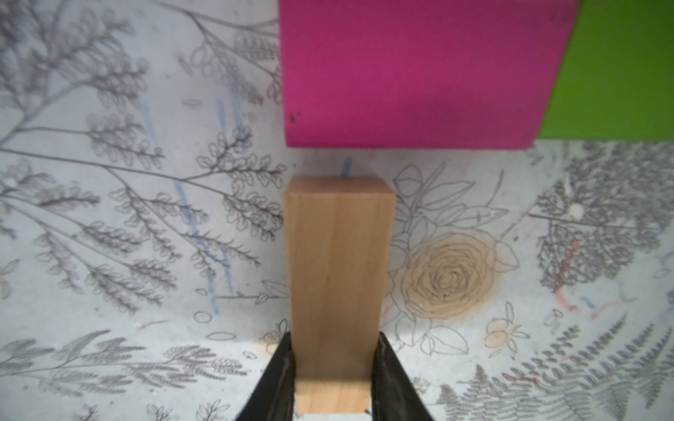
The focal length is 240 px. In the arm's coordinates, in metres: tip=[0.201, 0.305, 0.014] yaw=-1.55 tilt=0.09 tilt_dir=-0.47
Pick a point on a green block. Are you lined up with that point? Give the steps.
Green block: pixel (612, 100)
Spot straight below the gripper: (335, 344)
Offset right in the picture: about 0.065 m
Offset up in the picture: about 0.085 m
Picture right, in the arm's axes = (cos(yaw), sin(yaw)) = (cos(-1.55), sin(-1.55)) = (0.021, -1.000)
Picture up, in the arm's axes = (-sin(yaw), cos(yaw)) = (1.000, 0.021)
Move = offset right * picture right + offset up * picture up = 0.065 * (0.021, -1.000) + 0.085 * (1.000, 0.021) = (0.086, -0.063) m
Goal = tip + move = (0.201, 0.305) + (0.086, -0.063) = (0.287, 0.242) m
Distance to move = sqrt(0.086^2 + (-0.063)^2) = 0.107 m
Lined up (within 0.02 m)? 0.107 >= 0.02, so no
